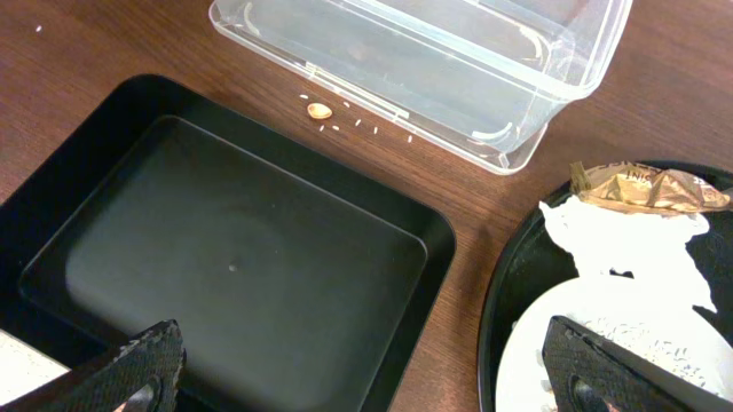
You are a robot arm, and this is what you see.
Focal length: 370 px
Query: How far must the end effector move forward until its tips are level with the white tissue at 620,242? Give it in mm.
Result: About 163 millimetres.
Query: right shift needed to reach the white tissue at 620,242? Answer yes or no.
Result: Yes.
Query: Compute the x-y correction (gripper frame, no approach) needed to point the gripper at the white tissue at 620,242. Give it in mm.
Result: 186 millimetres right / 71 millimetres down.
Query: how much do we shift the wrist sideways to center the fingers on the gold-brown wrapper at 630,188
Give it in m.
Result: 0.188 metres right.
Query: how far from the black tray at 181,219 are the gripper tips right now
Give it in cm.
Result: About 23.4 centimetres.
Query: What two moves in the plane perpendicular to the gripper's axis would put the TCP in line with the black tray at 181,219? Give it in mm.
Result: 141 millimetres left / 60 millimetres down.
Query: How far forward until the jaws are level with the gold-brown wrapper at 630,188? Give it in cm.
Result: About 17.2 centimetres.
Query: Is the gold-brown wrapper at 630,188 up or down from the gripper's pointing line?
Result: Down.
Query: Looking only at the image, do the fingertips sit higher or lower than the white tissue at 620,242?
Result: Lower.
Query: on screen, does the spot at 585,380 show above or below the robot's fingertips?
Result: Below.
